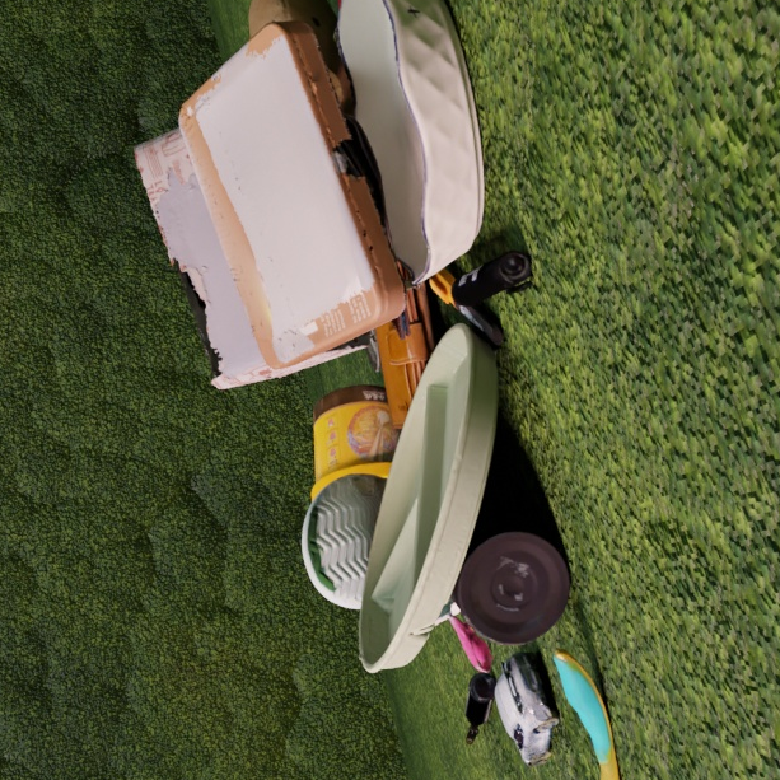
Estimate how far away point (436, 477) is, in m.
0.741
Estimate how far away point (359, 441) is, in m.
1.177
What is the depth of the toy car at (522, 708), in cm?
86.4
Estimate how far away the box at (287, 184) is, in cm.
74.5
